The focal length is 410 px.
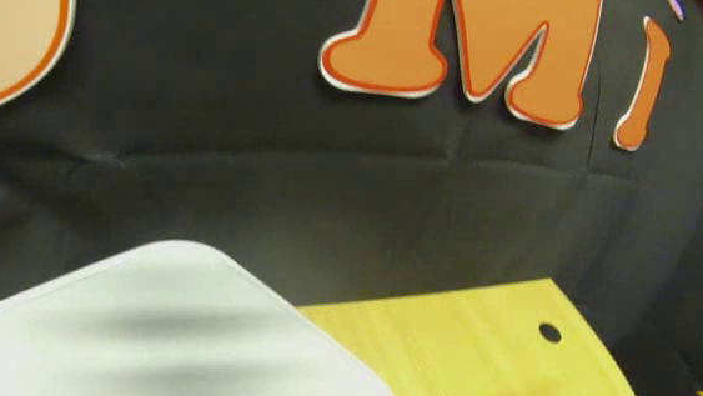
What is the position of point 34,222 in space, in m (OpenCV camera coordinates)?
(-0.303, 0.016, 0.300)

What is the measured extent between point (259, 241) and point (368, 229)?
133mm

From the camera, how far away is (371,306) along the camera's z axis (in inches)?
26.21

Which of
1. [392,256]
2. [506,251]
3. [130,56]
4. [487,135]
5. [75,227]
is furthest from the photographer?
[506,251]

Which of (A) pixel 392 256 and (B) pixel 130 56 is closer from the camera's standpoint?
(B) pixel 130 56

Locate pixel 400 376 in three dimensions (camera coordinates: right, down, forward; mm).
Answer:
(90, 287, 543)

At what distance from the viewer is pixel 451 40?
0.332 meters

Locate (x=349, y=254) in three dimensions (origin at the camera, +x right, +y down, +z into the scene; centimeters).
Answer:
(-0.2, 7.9, 50.3)

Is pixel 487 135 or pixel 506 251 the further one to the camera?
pixel 506 251

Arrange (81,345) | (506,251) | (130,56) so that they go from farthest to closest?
(506,251), (130,56), (81,345)

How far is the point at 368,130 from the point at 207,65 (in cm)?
15.9

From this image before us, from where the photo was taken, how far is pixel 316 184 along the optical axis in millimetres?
397

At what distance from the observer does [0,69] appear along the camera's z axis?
0.195 m

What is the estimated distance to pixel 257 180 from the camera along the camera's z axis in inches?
14.46

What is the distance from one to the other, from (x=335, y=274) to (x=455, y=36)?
1.193ft

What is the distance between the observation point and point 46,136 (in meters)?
0.252

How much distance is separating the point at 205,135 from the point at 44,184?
157 mm

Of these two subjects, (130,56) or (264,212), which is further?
(264,212)

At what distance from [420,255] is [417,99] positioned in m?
0.276

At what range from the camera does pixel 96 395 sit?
14.1 centimetres

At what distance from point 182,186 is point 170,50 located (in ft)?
0.477

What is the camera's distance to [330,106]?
0.340 meters

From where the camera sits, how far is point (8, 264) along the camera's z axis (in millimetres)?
313
